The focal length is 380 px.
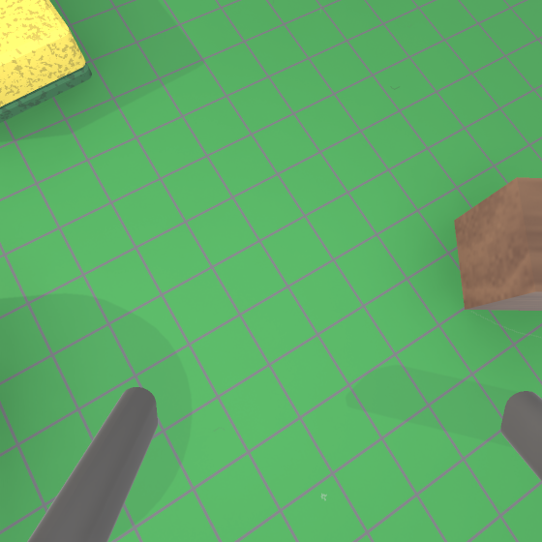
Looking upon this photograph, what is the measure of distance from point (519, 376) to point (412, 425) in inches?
1.90

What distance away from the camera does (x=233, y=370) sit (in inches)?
5.58

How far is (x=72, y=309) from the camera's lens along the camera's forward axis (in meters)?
0.14

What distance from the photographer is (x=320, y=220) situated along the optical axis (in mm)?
159

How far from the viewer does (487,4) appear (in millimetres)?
194

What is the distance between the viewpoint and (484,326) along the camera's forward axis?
0.15 meters

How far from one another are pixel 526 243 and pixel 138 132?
0.15m

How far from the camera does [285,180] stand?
0.532 ft

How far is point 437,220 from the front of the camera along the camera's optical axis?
16.3 cm

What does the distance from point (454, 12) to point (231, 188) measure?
0.15 m

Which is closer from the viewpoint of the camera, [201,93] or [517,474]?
[517,474]

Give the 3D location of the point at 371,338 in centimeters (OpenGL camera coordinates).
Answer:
(3.9, -2.6, -14.8)

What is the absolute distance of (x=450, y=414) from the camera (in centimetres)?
14.3

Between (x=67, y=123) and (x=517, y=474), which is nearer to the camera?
(x=517, y=474)

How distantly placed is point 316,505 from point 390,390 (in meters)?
0.05

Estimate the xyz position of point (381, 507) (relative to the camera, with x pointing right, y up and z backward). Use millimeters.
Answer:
(39, -84, -134)
